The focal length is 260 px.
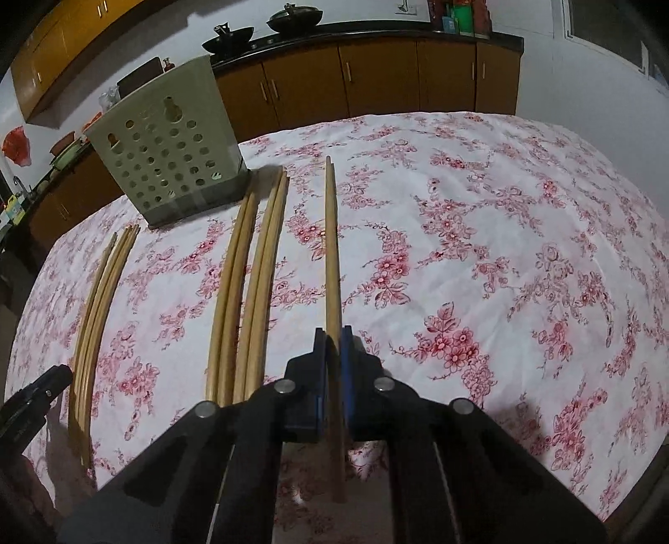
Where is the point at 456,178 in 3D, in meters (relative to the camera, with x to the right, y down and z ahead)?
(0.113, -0.086, 0.204)

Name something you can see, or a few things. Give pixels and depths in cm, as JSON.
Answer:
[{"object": "perforated grey-green plastic utensil holder", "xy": [167, 147], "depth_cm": 17.0}, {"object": "bench", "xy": [502, 251], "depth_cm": 14.7}, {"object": "lone chopstick", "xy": [331, 234], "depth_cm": 17.7}]

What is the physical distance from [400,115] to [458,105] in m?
1.30

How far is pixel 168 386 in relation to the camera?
0.411 ft

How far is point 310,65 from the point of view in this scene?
94.9 centimetres

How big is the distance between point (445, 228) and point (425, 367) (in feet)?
0.33

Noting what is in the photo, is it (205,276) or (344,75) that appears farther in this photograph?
(344,75)

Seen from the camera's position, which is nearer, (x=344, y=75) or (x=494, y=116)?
(x=494, y=116)

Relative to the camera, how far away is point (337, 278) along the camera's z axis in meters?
0.15

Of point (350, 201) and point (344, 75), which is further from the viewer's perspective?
point (344, 75)

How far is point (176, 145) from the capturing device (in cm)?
17.2

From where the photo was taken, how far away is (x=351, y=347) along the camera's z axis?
10.3cm

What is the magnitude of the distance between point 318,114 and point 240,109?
414 mm

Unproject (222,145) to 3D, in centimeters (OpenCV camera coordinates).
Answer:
(-9.5, -11.0, 18.8)

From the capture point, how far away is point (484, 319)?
0.12 m

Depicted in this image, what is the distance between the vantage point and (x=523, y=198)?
0.18 meters

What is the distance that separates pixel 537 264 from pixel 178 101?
29.0cm

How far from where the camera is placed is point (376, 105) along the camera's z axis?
3.803ft
